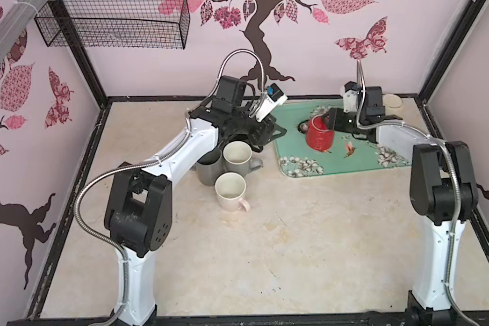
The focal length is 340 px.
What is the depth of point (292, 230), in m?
0.92
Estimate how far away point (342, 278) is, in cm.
84.4
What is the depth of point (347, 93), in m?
0.97
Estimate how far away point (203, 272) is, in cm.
85.5
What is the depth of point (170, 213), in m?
0.56
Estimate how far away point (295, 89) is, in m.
1.25
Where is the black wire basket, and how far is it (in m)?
(159, 18), 0.813 m
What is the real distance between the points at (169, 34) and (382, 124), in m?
0.56
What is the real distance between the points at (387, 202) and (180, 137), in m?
0.66
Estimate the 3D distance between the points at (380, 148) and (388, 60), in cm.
32.4
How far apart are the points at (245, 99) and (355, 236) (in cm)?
48.4
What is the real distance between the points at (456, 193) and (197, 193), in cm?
66.9
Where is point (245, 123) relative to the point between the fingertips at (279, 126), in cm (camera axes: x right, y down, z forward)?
-8.9, -0.7, -11.1
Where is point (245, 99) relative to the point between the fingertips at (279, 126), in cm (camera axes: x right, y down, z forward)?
-8.8, -6.1, -13.1
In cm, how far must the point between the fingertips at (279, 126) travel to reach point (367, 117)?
22.3
